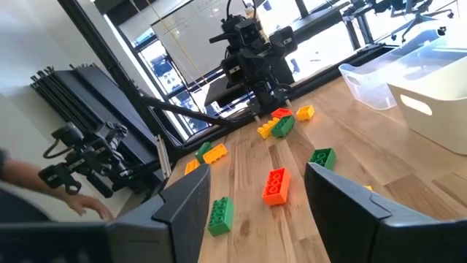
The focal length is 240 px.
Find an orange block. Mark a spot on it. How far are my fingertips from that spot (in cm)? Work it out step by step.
Where the fingertips would meet: at (261, 172), depth ~ 10.9 cm
Orange block: at (274, 193), depth ~ 36.4 cm
Forward = object depth - fingertip depth = 36.4 - 10.9 = 25.5 cm
Right of the fingertips ~ 4.5 cm
Down from the fingertips ~ 7.5 cm
Total distance = sqrt(forward**2 + right**2 + down**2) = sqrt(25.5**2 + 4.5**2 + 7.5**2) = 27.0 cm
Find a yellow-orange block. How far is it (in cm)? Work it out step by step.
Pixel: (217, 152)
Opposite edges: (204, 160), (225, 147)
Size in the image = sqrt((225 - 204)**2 + (160 - 147)**2) = 25 px
Actual size ~ 6.5 cm
Distance from the camera = focal length * actual size / size in the image = 240 * 6.5 / 25 = 62.4 cm
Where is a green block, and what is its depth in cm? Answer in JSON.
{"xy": [220, 226], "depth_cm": 37.2}
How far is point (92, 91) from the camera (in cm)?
261.2
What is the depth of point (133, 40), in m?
3.333
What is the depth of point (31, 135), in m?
1.898
